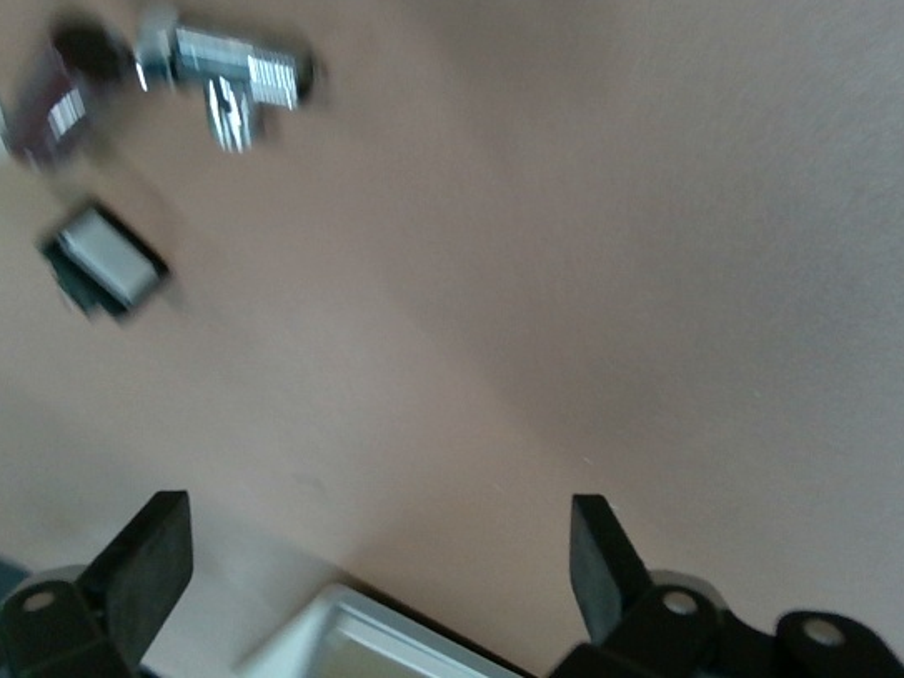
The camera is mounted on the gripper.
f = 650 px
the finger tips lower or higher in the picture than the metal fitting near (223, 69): Lower
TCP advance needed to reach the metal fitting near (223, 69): 0.068 metres
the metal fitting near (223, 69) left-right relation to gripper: Left
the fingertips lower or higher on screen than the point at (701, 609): Higher
